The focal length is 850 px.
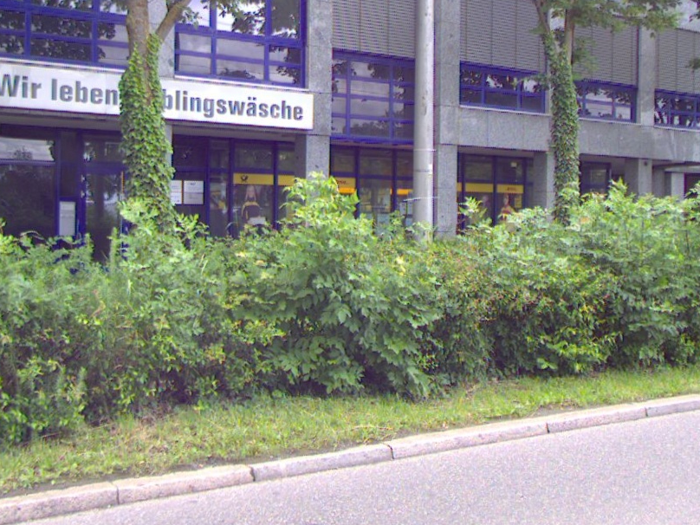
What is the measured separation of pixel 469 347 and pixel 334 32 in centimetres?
1277

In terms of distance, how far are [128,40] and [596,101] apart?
15907 millimetres

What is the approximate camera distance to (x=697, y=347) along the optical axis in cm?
943

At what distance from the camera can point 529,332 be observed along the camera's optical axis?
7.82 meters

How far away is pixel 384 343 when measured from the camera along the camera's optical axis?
260 inches

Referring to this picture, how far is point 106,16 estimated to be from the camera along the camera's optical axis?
15.1 m

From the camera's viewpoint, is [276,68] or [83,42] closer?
[83,42]

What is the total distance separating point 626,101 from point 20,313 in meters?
22.3

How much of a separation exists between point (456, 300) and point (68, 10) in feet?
34.8

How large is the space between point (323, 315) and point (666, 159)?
25.7m

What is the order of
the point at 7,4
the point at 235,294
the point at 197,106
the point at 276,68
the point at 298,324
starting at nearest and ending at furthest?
the point at 235,294 → the point at 298,324 → the point at 7,4 → the point at 197,106 → the point at 276,68

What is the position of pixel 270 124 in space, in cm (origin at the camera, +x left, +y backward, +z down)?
(166, -1735, -273)

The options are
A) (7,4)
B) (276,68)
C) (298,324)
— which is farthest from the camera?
(276,68)

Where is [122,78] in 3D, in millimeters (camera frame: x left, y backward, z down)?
(3050, -11060, -2374)

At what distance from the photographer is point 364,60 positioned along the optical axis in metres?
19.7

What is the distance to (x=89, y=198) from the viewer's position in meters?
21.4

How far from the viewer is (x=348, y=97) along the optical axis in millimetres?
19291

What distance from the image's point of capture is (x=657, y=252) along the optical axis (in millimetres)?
8710

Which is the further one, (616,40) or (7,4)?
(616,40)

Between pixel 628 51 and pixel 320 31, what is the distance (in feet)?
34.6

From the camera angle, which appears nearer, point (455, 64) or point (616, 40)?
point (455, 64)

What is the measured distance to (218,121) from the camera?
16683mm

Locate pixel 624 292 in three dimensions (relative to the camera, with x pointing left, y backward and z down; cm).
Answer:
(-246, -819, 25)
